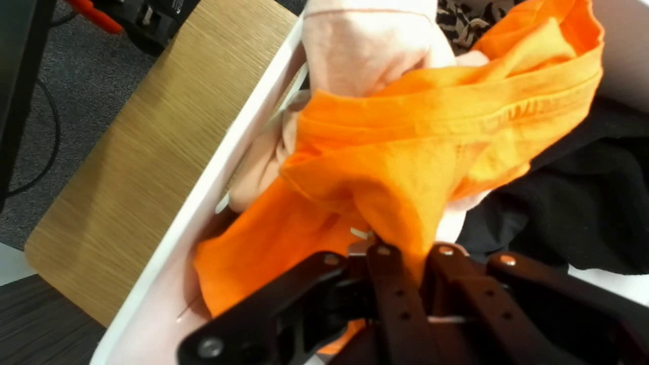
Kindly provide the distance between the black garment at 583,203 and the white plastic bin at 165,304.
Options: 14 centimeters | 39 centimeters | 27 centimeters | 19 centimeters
27 centimeters
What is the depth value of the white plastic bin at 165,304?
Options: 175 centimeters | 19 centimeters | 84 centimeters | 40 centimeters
19 centimeters
